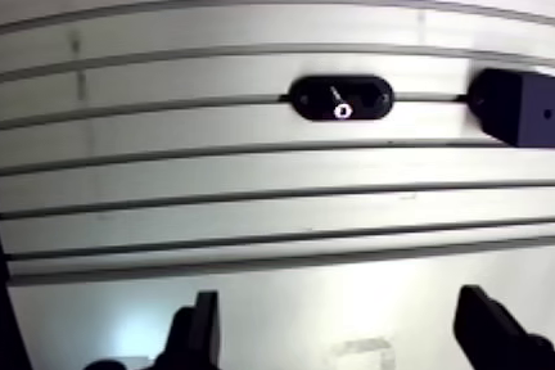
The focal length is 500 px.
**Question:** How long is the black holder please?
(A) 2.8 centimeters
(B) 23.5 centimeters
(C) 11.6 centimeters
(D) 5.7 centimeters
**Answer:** C

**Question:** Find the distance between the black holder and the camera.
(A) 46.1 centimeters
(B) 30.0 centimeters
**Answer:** A

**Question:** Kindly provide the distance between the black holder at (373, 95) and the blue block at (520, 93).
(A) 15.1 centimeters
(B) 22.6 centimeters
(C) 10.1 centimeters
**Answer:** A

